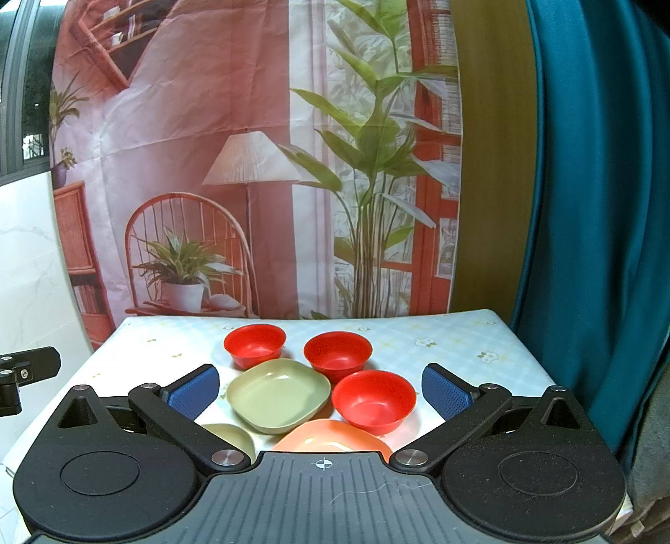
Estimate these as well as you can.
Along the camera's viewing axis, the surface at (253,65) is 579 millimeters out.
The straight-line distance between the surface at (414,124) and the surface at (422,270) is 352 millimeters.
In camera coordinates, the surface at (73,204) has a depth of 746 millimeters.
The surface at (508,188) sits 687 millimeters from the camera.
